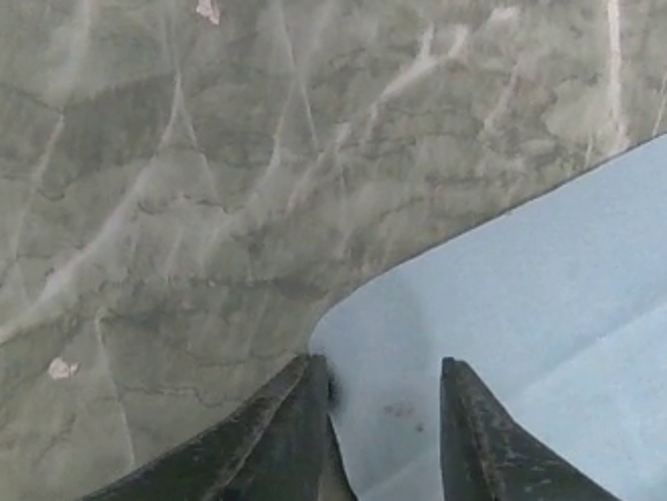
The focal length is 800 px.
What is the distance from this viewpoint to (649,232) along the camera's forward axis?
0.634ft

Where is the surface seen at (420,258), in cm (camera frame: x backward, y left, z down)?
(-16.7, -1.9, 0.2)

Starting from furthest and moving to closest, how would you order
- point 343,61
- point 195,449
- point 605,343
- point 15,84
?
point 605,343 → point 343,61 → point 15,84 → point 195,449

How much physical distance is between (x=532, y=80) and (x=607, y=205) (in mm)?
36

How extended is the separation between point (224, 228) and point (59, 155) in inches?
1.20

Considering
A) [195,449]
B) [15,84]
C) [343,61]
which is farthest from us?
[343,61]

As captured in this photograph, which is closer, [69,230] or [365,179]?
[69,230]

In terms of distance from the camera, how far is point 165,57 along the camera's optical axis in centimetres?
14.9

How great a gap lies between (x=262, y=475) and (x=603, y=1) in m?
0.152

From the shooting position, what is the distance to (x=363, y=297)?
0.161 meters

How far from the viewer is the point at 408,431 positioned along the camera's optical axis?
16.3 cm

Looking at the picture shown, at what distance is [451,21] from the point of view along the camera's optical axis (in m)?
0.173

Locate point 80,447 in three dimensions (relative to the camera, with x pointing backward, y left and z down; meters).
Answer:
(-0.139, 0.043, 0.034)

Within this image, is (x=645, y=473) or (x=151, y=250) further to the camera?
(x=645, y=473)

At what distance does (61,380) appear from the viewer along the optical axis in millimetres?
138

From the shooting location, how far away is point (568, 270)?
18.2 cm

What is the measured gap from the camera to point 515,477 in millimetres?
87

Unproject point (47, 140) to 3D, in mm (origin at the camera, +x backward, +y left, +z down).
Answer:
(-140, 48, -18)

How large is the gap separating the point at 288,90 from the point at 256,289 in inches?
1.54

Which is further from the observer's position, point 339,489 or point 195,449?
point 339,489

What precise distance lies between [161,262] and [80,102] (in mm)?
31

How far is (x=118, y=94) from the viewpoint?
145 millimetres

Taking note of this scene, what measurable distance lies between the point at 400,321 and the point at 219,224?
4.2cm
